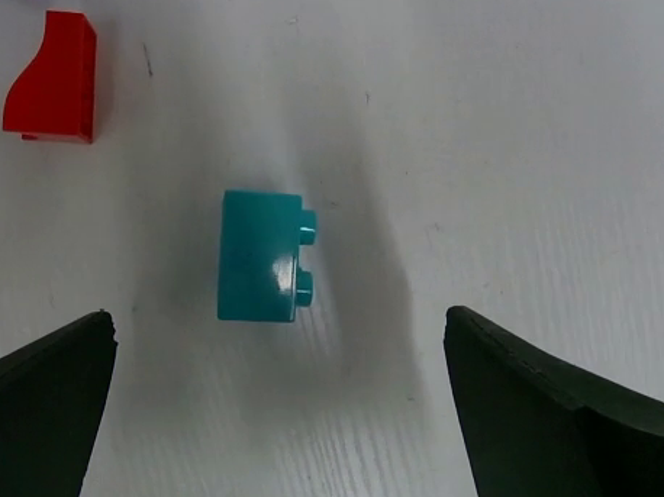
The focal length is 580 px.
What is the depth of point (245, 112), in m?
0.169
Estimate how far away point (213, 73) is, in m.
0.167
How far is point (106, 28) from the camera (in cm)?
16.3
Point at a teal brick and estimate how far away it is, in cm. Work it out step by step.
Pixel: (261, 260)
Endpoints: (262, 322), (271, 192)
Size in pixels = sqrt((271 - 262)^2 + (322 - 192)^2) = 130 px
Physical size: about 3.2 cm
Distance = focal length * physical size / size in pixels = 580 * 3.2 / 130 = 14.3 cm
